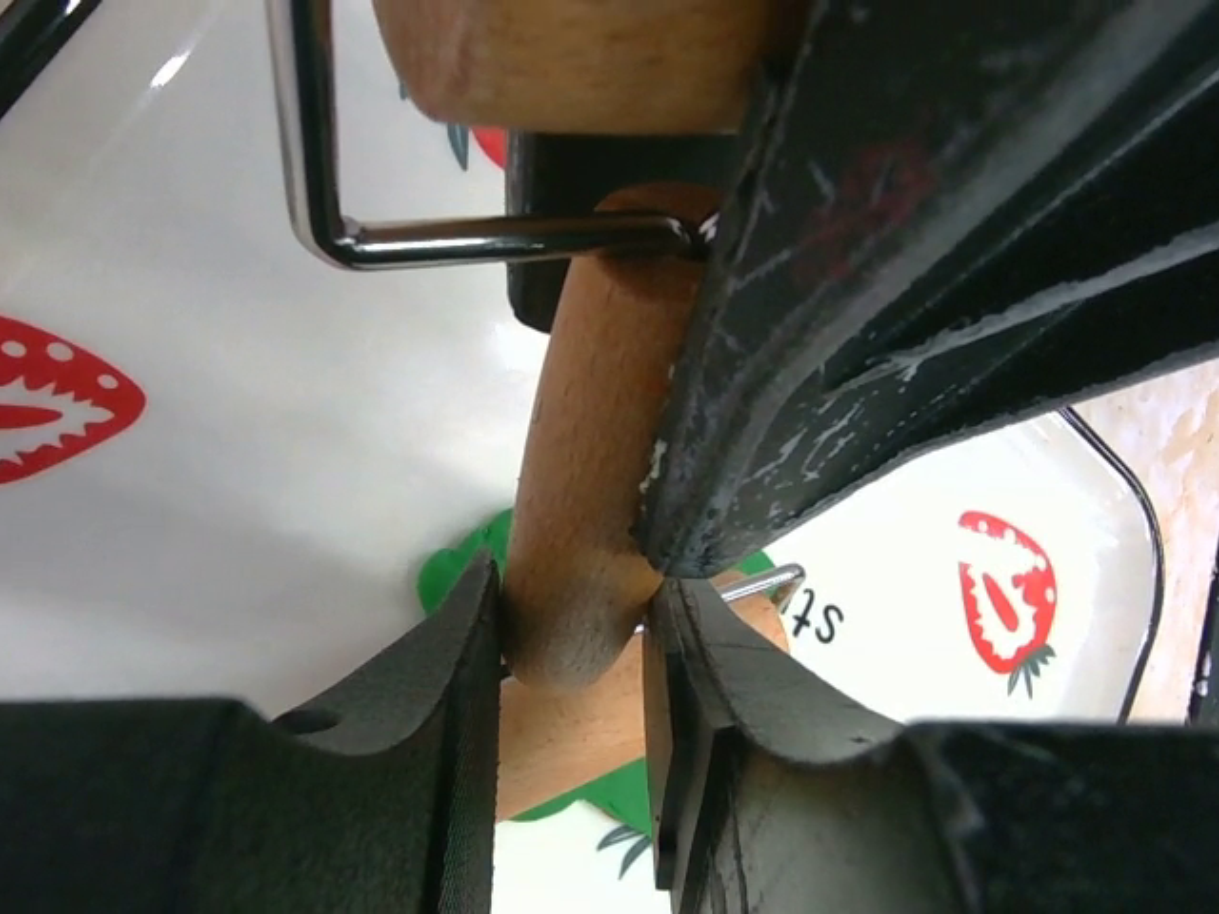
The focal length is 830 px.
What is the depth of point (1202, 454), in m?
0.338
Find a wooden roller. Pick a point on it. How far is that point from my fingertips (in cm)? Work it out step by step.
Where the fingertips would meet: pixel (588, 564), depth ≈ 14.9 cm
Wooden roller: pixel (526, 65), depth ≈ 5.3 cm
Forward = object depth - fingertip depth = 5.3 - 14.9 = -9.6 cm
Right of the fingertips ≈ -0.4 cm
Down from the fingertips ≈ -4.5 cm
Distance = √(forward² + right² + down²) = √((-9.6)² + (-0.4)² + (-4.5)²) = 10.6 cm
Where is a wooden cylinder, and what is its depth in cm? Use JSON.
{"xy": [583, 581], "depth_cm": 10.9}
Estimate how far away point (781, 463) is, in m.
0.073
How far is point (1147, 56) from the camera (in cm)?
3.9
